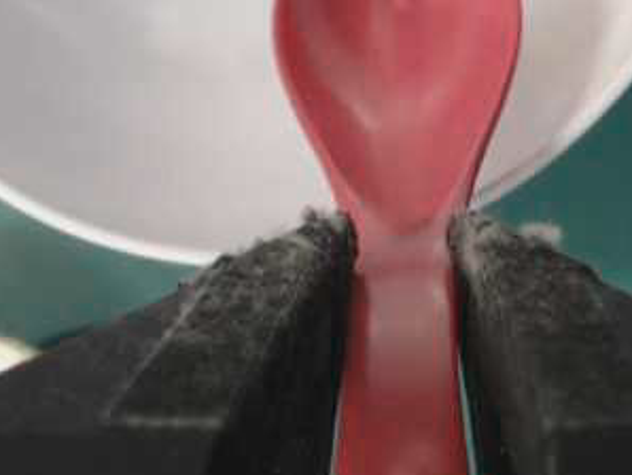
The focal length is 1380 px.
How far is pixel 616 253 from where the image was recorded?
0.27 m

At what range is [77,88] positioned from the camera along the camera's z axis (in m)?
0.23

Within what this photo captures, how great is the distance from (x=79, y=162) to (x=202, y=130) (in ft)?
0.07

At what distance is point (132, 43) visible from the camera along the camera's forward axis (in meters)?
0.25

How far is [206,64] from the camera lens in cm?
24.7

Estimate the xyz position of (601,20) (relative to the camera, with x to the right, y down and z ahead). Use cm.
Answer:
(4.4, -3.3, 20.8)

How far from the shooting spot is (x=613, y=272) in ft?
0.90

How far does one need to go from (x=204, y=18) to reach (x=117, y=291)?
0.07 m

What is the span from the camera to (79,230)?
213 millimetres

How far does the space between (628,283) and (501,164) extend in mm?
81

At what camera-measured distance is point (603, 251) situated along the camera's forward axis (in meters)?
0.27

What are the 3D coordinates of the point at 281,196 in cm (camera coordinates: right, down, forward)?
(-0.5, -0.6, 21.5)

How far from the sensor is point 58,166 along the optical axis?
220 mm

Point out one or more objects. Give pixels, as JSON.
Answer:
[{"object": "red spoon", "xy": [395, 41]}]

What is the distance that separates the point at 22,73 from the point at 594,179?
112mm
